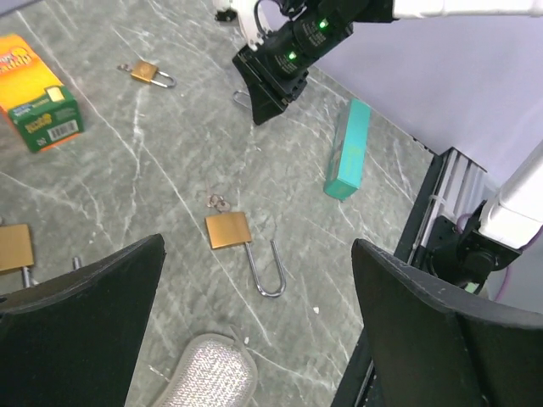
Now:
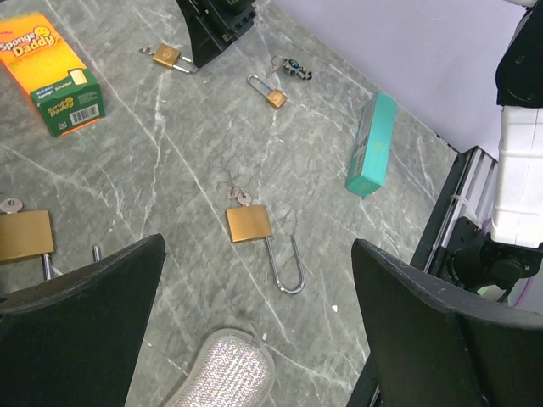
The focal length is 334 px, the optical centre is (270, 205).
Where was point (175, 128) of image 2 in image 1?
[153, 140]
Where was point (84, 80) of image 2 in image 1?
[61, 97]
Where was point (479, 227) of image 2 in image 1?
[456, 225]
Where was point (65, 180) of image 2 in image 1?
[45, 194]
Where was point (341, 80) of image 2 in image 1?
[317, 89]
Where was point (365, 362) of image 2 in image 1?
[348, 362]
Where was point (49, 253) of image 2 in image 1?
[29, 267]
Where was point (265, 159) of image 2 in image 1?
[244, 167]
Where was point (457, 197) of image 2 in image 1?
[435, 197]
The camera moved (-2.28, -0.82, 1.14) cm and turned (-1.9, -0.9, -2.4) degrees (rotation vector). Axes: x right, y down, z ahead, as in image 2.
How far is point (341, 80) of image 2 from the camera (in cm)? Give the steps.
Same point in image 1: (317, 89)
Lens distortion: small
Without the rotation = (317, 89) rotated by (1.9, 0.9, 2.4) degrees = (328, 78)
Disparity in x = 328 - 341 = -13 px
Pixels from centre = 328 - 270 = 58 px
Depth = (focal length * move right - pixels from centre * move ahead) / disparity = (334 * (-2.28) - 58 * 1.14) / (-13) = (-761.52 - 66.12) / (-13) = -827.64 / (-13) = 63.7 cm
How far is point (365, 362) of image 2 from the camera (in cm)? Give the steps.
Same point in image 1: (348, 362)
Lens distortion: small
Without the rotation = (348, 362) rotated by (1.9, 0.9, 2.4) degrees = (346, 352)
Disparity in x = 346 - 365 = -19 px
Pixels from centre = 346 - 270 = 76 px
Depth = (focal length * move right - pixels from centre * move ahead) / disparity = (334 * (-2.28) - 76 * 1.14) / (-19) = (-761.52 - 86.64) / (-19) = -848.16 / (-19) = 44.6 cm
